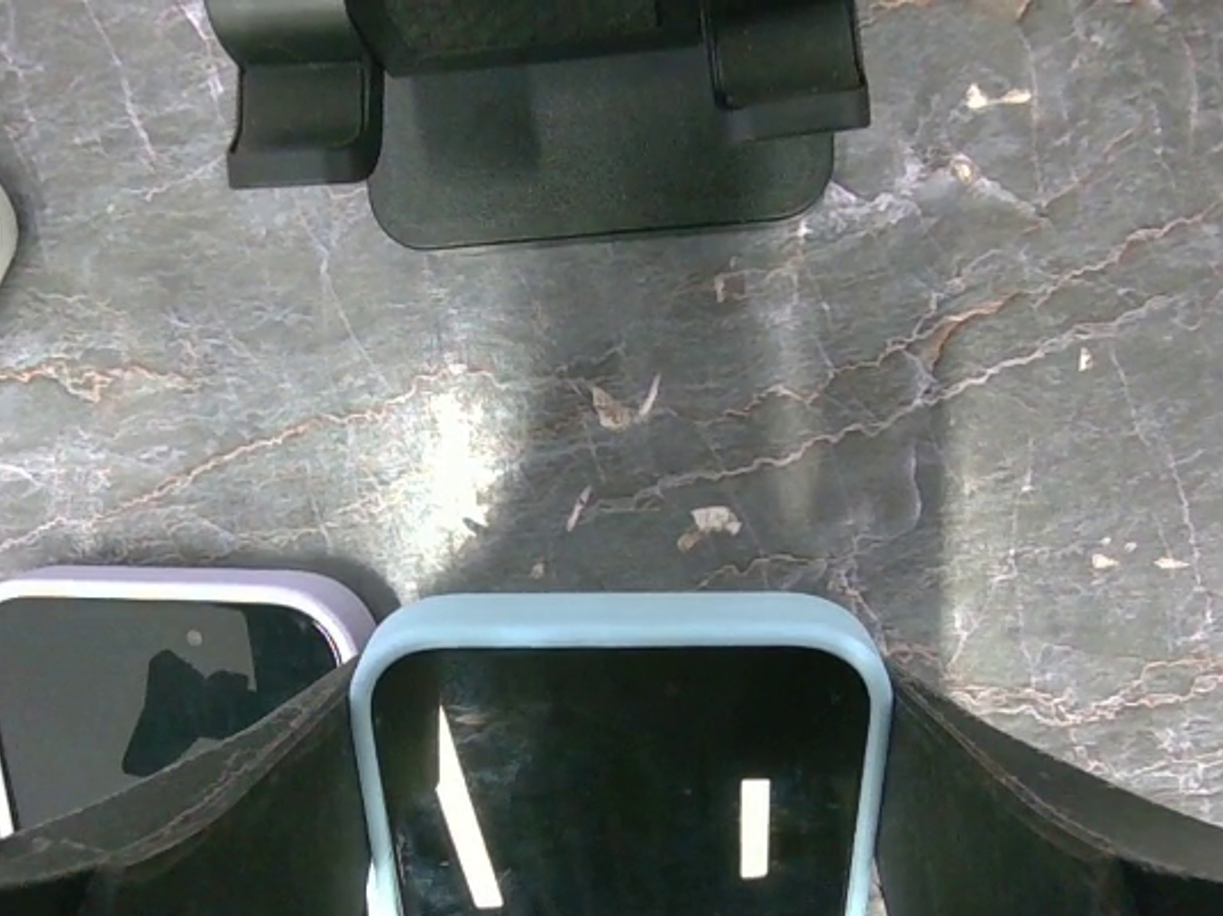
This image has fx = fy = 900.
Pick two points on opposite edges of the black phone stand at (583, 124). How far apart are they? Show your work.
Actual size ≈ 6.8 cm
Opposite edges: (234, 124), (866, 124)
Size in pixels = 866 - 234 = 632 px
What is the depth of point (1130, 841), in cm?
7.5
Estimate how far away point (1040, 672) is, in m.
0.152
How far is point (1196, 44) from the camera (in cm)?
12.7
